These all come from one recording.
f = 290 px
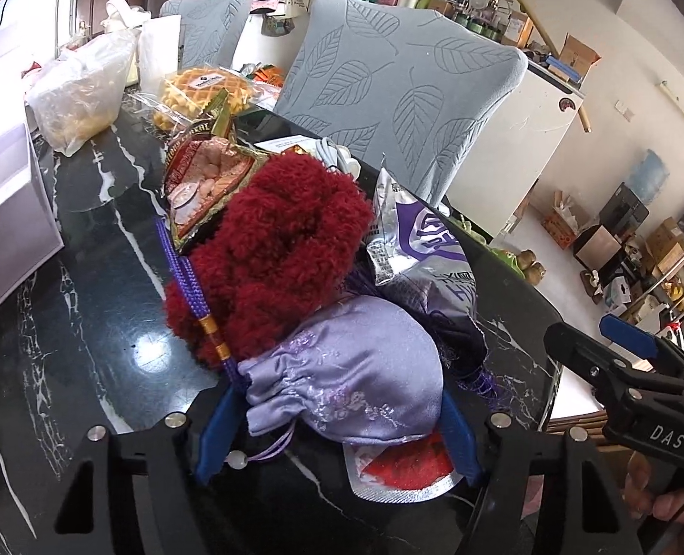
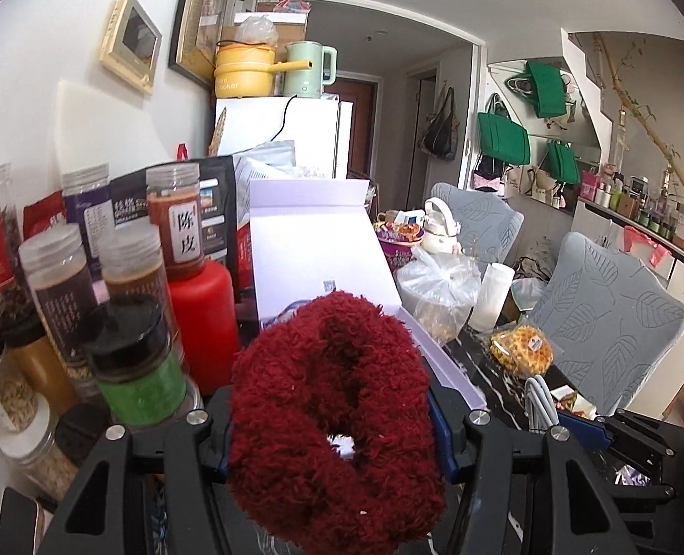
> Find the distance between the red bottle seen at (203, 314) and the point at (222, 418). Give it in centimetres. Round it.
About 23 centimeters apart.
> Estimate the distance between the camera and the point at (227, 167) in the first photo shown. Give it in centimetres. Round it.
The point at (227, 167) in the first photo shown sits about 14 centimeters away.
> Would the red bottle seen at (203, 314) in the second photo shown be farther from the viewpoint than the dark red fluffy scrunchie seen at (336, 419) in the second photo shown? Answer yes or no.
Yes.
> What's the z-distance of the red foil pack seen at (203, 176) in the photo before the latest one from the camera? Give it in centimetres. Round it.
The red foil pack seen at (203, 176) in the photo before the latest one sits about 15 centimeters away.
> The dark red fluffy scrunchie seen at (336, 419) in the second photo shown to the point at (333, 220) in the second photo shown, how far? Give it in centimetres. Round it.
Best guess: 47 centimeters.
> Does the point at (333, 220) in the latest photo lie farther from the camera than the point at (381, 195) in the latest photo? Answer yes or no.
No.
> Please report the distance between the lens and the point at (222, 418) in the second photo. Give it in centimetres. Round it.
Estimated at 7 centimeters.
